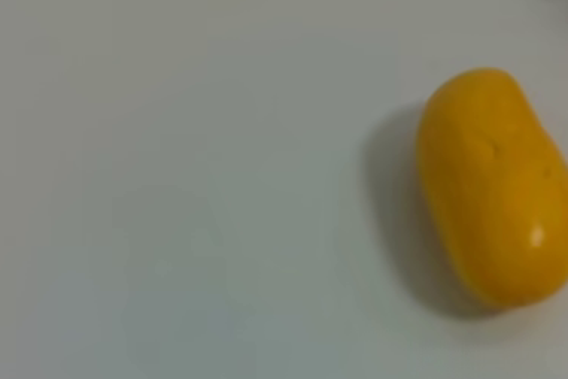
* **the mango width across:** 0.059 meters
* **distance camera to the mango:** 0.359 meters
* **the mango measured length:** 0.102 meters
